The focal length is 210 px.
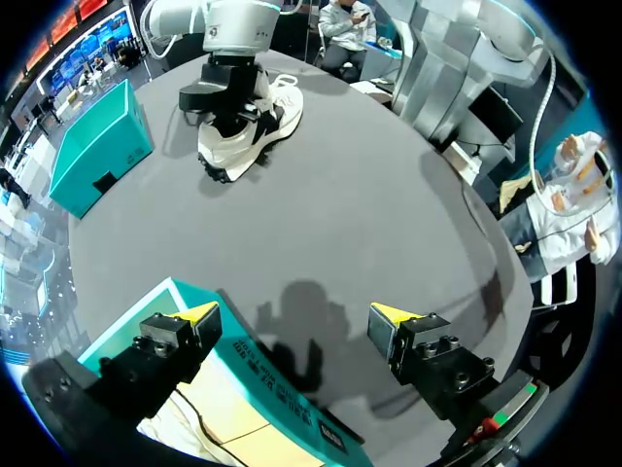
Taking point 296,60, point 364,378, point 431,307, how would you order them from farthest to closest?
point 296,60 → point 431,307 → point 364,378

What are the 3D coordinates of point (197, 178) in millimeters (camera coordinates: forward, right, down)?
(360, -212, -108)

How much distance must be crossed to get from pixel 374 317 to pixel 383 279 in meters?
0.229

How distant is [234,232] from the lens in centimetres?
32.6

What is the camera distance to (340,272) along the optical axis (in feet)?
1.028

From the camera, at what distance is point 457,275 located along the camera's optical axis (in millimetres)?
321

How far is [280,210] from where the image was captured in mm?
346

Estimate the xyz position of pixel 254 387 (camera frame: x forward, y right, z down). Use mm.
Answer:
(142, -45, 139)

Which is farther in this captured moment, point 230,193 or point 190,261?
point 230,193

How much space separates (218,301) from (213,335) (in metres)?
0.183

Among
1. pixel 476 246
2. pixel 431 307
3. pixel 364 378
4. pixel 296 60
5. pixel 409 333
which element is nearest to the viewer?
pixel 409 333

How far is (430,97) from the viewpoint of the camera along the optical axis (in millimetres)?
552

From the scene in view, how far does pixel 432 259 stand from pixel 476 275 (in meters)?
0.140

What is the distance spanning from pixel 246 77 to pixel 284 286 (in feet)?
1.035

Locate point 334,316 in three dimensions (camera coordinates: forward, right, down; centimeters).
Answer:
(28.8, 4.5, 12.5)

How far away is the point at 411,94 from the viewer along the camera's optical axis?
1.970ft

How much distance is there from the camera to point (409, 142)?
1.449 ft

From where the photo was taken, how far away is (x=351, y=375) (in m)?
0.254

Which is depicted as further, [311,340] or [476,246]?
[476,246]

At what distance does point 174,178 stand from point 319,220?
311mm

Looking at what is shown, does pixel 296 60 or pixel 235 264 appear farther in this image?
pixel 296 60

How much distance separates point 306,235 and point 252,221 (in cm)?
9.4

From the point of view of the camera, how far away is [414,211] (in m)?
0.365
